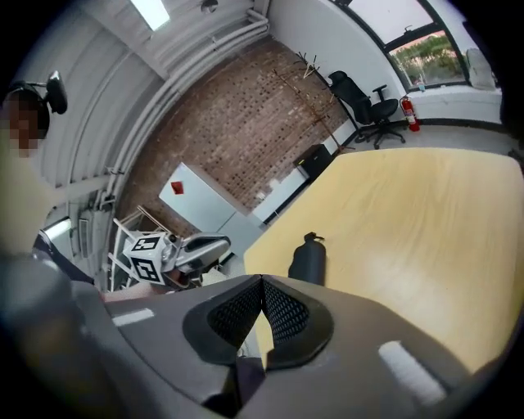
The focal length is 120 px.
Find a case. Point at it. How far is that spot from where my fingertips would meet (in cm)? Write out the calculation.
Where the fingertips would meet: pixel (255, 270), depth ≈ 10.7 cm
Case: pixel (307, 261), depth ≈ 19.6 cm
Forward = object depth − fingertip depth = 19.6 − 10.7 = 8.9 cm
Right of the fingertips ≈ 8.1 cm
Down from the fingertips ≈ 3.0 cm
Distance = √(forward² + right² + down²) = √(8.9² + 8.1² + 3.0²) = 12.4 cm
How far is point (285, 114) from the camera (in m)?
1.649
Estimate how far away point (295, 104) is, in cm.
159.5
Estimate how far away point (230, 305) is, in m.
0.069
